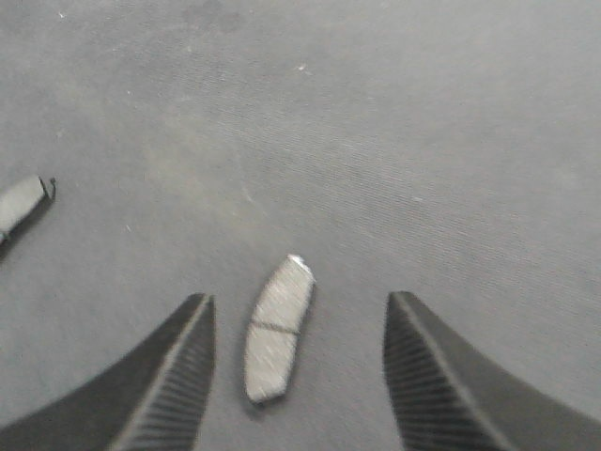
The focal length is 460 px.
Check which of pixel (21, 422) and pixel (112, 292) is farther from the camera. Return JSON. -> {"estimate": "pixel (112, 292)"}
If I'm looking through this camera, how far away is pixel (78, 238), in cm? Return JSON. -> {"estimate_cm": 38}
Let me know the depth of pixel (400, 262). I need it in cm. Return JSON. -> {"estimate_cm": 36}
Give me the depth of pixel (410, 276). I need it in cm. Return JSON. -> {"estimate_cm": 35}
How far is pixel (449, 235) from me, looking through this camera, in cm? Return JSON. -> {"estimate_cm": 37}
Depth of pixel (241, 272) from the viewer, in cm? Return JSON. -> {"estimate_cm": 36}
